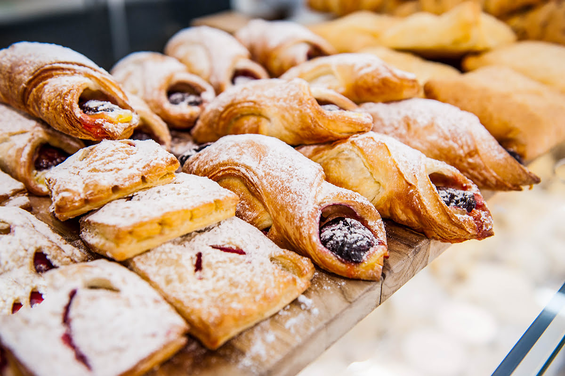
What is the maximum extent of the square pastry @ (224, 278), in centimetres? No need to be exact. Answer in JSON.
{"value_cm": 9}
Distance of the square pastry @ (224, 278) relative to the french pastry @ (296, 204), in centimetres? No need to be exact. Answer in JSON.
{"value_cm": 6}
